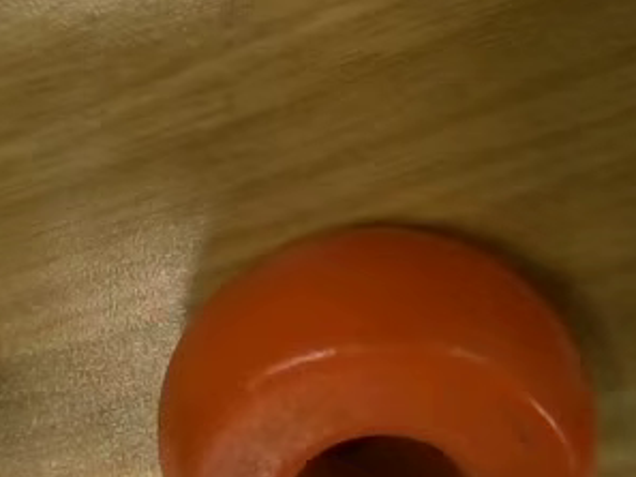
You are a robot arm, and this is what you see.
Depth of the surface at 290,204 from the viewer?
3.4 in
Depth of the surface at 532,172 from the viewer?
3.3 in
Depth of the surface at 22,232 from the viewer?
3.5 in
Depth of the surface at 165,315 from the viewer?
3.7 in
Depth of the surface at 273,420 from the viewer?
2.9 in
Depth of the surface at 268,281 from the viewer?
3.1 in
